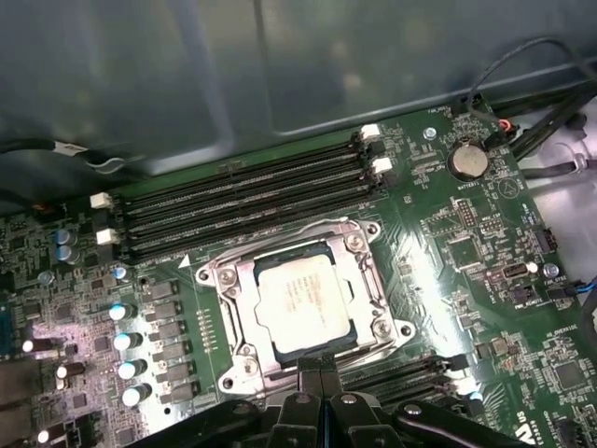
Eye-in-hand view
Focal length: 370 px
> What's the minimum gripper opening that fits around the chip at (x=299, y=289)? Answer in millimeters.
44 mm
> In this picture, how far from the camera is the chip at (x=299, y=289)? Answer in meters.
0.188 m
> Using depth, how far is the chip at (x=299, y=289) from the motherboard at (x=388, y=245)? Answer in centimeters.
5.5 cm
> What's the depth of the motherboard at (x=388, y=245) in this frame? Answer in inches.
8.0 in
